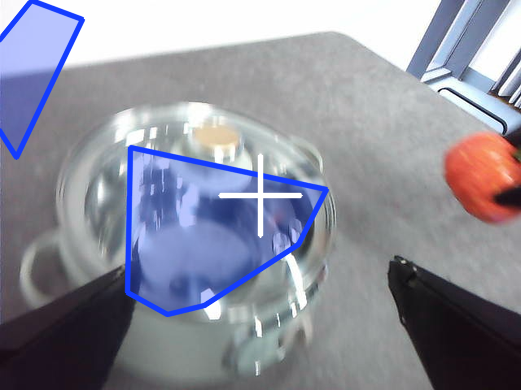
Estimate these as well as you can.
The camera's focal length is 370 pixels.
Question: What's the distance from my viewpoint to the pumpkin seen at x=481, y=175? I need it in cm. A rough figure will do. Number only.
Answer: 34

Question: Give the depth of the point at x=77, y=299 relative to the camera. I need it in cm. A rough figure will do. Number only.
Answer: 10

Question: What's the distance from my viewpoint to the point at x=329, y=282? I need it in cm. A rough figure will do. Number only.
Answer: 47

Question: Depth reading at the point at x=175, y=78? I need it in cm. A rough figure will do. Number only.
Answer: 73

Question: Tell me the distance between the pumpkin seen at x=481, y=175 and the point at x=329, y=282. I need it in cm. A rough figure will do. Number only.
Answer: 22

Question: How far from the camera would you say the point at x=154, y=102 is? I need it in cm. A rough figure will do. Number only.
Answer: 65

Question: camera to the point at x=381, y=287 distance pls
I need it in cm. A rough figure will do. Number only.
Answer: 48

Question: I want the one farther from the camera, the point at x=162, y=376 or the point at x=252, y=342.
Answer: point at x=162, y=376

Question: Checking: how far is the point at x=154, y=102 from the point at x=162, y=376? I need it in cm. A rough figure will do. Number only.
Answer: 46

